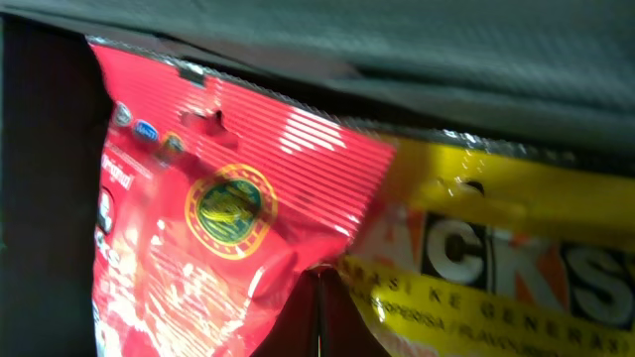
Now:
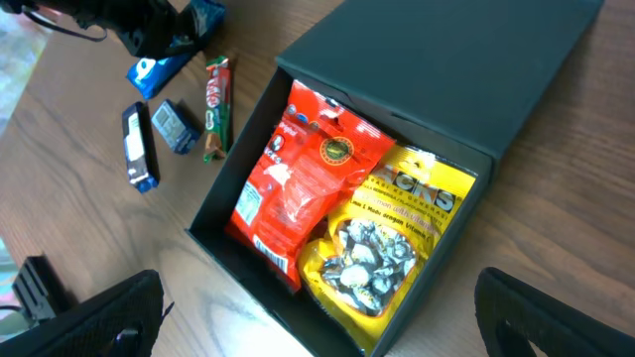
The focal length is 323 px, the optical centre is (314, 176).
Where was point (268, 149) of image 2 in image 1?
[97, 229]
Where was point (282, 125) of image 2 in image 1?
[106, 163]
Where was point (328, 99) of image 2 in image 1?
[185, 67]
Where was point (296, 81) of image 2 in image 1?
[98, 43]
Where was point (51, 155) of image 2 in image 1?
out of view
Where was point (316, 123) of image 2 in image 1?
[174, 139]
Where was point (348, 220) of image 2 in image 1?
out of view
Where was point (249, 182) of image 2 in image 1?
[92, 306]
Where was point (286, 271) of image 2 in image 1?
out of view
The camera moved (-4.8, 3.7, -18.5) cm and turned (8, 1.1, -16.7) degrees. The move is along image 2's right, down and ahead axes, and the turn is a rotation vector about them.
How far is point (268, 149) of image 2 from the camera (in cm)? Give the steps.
In image 1: (97, 229)
Lens distortion: small
With the camera's turn undone = (97, 229) rotated by (-8, -1.1, 16.7) degrees = (71, 208)
Parallax in x = 71 − 268 = -197 px
Pixels from centre = 71 − 314 = -243 px
Depth = (focal length × move right − pixels from centre × move ahead) / parallax = (323 × (-4.8) − (-243) × (-18.5)) / (-197) = (-1550.4 − 4495.5) / (-197) = -6045.9 / (-197) = 30.7 cm
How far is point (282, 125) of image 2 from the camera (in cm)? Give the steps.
In image 1: (106, 163)
Lens distortion: small
With the camera's turn undone = (106, 163) rotated by (-8, -1.1, 16.7) degrees = (105, 147)
Parallax in x = 105 − 282 = -177 px
Pixels from centre = 105 − 314 = -209 px
Depth = (focal length × move right − pixels from centre × move ahead) / parallax = (323 × (-4.8) − (-209) × (-18.5)) / (-177) = (-1550.4 − 3866.5) / (-177) = -5416.9 / (-177) = 30.6 cm
